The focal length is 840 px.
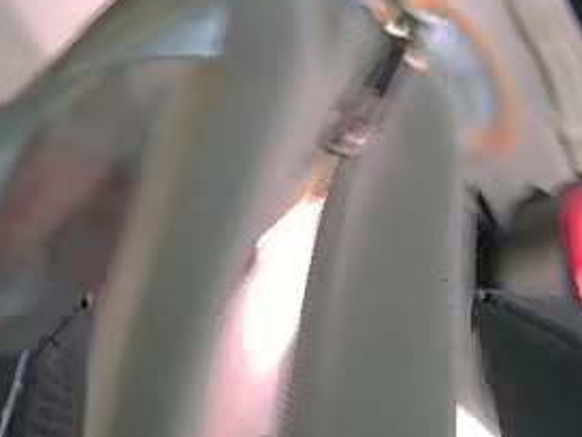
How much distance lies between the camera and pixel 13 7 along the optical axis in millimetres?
310

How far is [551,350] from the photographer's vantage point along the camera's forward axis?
0.278 feet

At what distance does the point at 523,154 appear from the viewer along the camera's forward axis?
59.0 cm

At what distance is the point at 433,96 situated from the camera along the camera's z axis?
15.3 cm

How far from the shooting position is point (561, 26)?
0.652 m

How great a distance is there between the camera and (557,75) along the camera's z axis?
65.2 cm

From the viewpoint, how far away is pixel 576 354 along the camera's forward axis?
0.260ft
